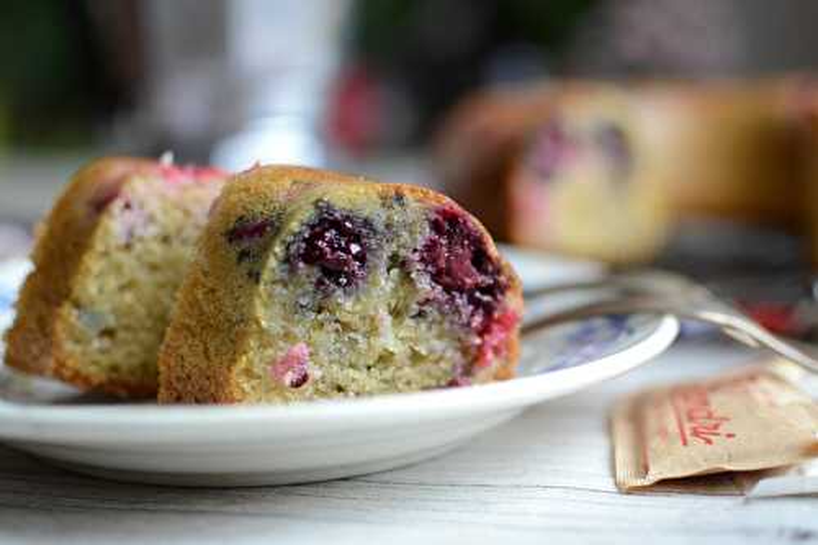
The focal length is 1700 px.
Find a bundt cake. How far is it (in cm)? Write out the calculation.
Position in the image: (620, 161)
Edges: (440, 167), (797, 157)
Apparent size = √((797 - 440)² + (167 - 157)²) = 357 px
True size ≈ 17.4 cm
Distance = focal length × true size / apparent size = 1700 × 17.4 / 357 = 82.9 cm
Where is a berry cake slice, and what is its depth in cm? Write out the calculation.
Position in the image: (339, 295)
Edges: (175, 308), (519, 285)
Apparent size = √((519 - 175)² + (308 - 285)²) = 345 px
True size ≈ 8.6 cm
Distance = focal length × true size / apparent size = 1700 × 8.6 / 345 = 42.4 cm
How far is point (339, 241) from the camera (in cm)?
41.7
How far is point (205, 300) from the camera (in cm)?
42.5
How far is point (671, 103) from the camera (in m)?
0.846
